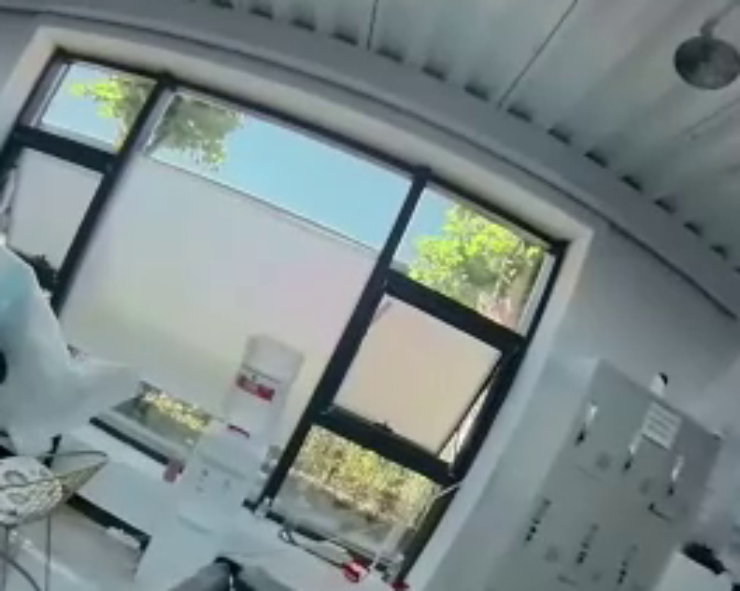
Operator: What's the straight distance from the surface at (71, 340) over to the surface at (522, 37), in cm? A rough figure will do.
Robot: 287 cm
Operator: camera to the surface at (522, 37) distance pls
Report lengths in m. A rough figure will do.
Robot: 1.80 m
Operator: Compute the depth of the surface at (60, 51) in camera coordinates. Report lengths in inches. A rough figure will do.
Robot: 92 in
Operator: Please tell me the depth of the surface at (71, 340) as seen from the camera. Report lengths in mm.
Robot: 2157 mm
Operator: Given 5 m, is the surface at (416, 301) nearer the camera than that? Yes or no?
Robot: yes
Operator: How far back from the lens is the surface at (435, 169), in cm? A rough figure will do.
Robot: 255 cm
